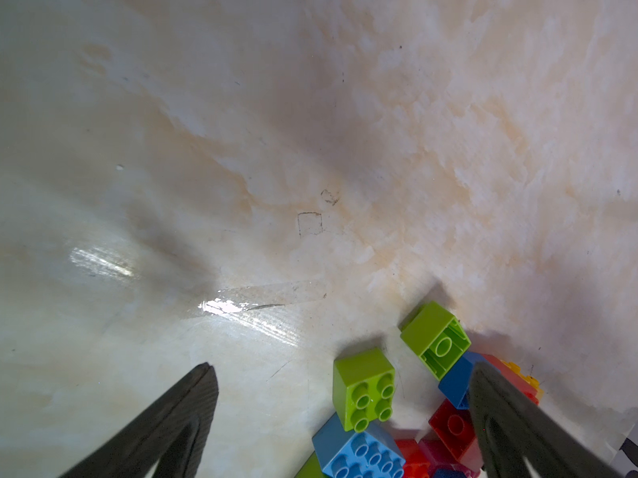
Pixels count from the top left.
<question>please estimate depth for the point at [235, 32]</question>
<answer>99 mm.</answer>
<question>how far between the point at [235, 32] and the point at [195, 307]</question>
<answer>106 mm.</answer>
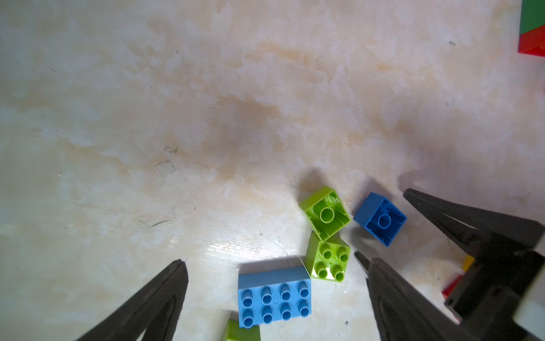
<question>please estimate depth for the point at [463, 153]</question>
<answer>210 mm.</answer>
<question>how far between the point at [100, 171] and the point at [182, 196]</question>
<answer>64 mm.</answer>
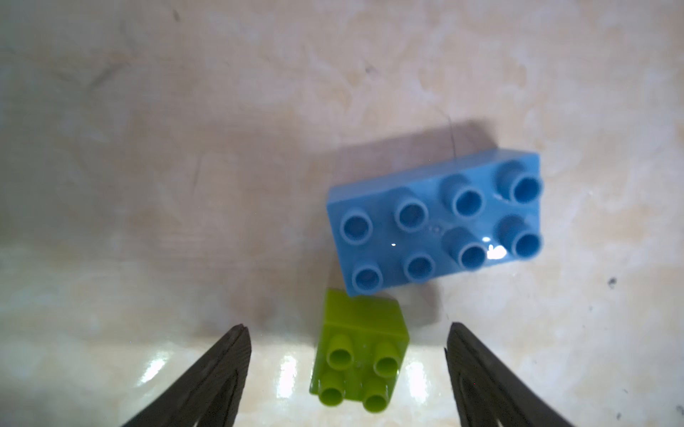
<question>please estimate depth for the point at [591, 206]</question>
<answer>92 mm.</answer>
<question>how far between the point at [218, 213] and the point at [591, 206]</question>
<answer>143 mm.</answer>
